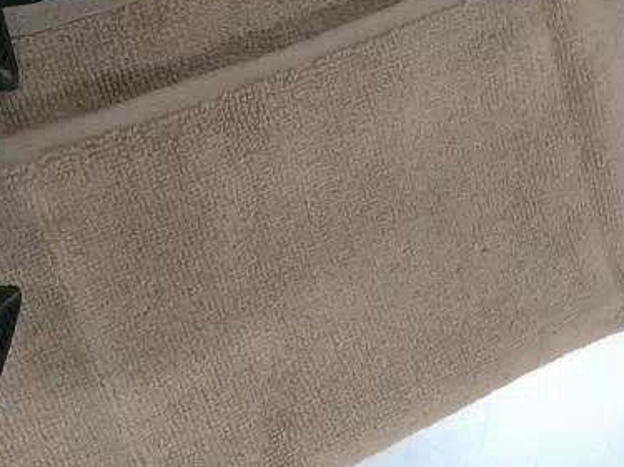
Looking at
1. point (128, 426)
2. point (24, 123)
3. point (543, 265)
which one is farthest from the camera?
point (543, 265)

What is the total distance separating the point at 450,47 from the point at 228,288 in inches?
4.45

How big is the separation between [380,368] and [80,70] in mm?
147

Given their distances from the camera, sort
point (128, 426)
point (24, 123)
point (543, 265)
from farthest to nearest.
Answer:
point (543, 265)
point (128, 426)
point (24, 123)

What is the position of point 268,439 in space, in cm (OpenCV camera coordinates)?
(-1.6, 7.2, 23.6)

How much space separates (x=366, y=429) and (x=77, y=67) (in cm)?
16.3

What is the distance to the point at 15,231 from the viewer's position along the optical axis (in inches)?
7.49

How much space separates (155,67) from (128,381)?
0.102 meters

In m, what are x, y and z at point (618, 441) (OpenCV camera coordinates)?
(0.134, 0.091, 0.308)

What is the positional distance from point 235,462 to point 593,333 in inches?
5.94

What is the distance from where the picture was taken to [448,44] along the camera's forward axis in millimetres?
229

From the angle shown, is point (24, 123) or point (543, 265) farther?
point (543, 265)

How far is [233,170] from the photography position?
8.29 inches

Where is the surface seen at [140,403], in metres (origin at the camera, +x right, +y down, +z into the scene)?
(-0.057, 0.056, 0.216)

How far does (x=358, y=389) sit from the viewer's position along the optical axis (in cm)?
24.4

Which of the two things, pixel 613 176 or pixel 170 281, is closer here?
pixel 170 281

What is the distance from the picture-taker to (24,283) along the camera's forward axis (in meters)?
0.194

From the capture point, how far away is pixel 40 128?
18.7cm

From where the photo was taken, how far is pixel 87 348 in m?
0.206

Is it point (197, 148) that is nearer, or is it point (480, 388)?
point (197, 148)

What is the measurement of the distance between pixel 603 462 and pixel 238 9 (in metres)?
0.251

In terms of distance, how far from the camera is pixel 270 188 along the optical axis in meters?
0.216

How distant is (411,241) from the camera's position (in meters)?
0.239
